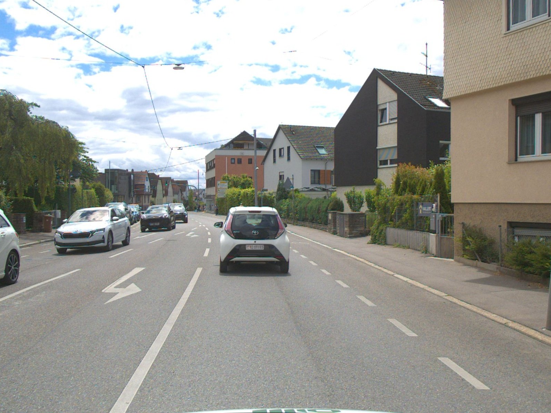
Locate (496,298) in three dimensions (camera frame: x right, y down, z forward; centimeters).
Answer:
(358, 143, 909)

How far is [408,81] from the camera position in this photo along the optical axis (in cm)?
3822

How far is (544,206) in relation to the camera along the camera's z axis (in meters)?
11.9

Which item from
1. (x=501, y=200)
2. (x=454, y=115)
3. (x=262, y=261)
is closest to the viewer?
(x=262, y=261)

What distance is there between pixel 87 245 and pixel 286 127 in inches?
2078

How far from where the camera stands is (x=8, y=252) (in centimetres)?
1063

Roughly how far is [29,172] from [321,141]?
45040 millimetres

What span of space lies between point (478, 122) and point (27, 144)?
25.9m

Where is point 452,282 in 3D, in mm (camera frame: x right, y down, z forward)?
(3455, 1423, 10928)

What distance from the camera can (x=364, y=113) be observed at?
1562 inches

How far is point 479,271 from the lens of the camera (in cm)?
1213

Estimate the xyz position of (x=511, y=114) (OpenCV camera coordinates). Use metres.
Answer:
(5.34, -2.00, 12.67)

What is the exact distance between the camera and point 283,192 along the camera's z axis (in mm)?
49615

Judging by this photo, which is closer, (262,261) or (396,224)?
(262,261)

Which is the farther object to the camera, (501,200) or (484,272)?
(501,200)

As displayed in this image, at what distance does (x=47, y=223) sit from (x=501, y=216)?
26.1 metres

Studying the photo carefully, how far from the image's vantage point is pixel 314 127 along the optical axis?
7155 cm

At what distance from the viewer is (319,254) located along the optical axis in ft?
58.5

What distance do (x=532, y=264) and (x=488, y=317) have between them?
141 inches

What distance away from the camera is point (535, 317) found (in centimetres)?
761

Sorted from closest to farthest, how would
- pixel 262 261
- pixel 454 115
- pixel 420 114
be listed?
pixel 262 261
pixel 454 115
pixel 420 114

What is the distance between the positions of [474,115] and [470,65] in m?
1.18
